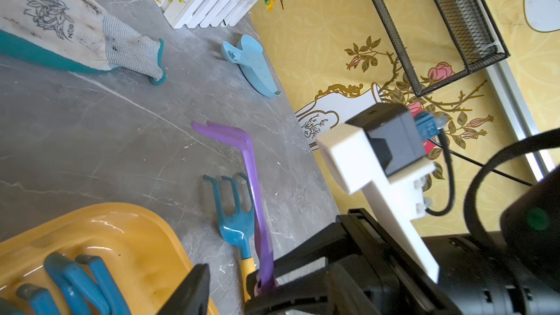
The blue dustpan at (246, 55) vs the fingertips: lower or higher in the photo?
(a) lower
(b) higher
(b)
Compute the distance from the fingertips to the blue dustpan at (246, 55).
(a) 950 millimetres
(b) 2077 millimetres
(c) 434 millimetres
(c)
